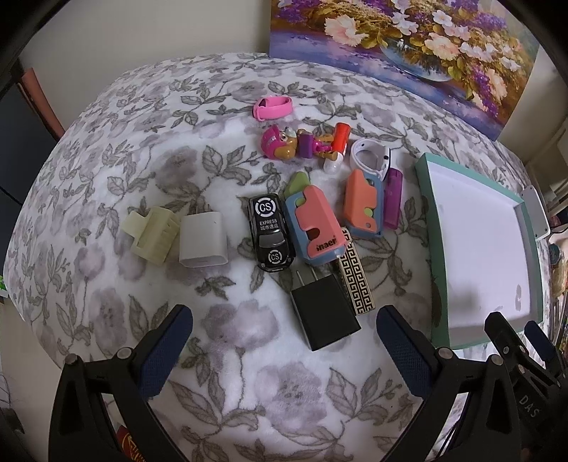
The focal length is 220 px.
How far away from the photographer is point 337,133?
0.226 metres

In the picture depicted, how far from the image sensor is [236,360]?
16.4 centimetres

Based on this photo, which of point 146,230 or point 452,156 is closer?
point 146,230

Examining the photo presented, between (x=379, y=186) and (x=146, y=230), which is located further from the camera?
(x=379, y=186)

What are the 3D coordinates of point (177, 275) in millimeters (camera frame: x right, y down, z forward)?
(-100, 30, 188)

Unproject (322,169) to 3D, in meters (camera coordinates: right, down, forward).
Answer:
(0.044, -0.084, 0.233)

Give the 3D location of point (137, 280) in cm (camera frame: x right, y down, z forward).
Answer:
(-14.8, 3.6, 18.4)

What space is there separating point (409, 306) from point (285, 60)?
48.5 cm

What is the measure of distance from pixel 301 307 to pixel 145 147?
0.292 metres

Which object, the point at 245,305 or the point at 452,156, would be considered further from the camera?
the point at 452,156

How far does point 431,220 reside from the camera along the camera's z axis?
0.653ft

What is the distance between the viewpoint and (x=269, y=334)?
6.83 inches

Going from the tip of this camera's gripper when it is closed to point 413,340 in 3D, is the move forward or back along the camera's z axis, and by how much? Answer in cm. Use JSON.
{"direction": "back", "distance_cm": 5.8}

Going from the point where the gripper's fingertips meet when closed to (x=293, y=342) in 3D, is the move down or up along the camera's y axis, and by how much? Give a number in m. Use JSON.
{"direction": "down", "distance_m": 0.048}

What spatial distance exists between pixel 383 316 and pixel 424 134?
0.326 meters

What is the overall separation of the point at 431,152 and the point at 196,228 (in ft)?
1.110

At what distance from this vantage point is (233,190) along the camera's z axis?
0.220 metres

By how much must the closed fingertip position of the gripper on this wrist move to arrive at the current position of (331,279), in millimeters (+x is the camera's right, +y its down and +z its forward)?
(38, -8, 35)

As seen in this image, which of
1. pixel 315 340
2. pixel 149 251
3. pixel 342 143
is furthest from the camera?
pixel 342 143

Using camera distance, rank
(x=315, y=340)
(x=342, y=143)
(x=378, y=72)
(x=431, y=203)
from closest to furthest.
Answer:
(x=315, y=340) < (x=431, y=203) < (x=342, y=143) < (x=378, y=72)

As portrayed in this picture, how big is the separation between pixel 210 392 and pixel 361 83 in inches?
20.13

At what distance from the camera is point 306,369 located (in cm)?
16.4

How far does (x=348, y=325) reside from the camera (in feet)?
0.495

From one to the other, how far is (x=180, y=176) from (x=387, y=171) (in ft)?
0.793

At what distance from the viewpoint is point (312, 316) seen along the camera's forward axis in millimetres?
155

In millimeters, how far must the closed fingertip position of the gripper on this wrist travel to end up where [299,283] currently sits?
61

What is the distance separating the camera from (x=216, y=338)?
17.0cm
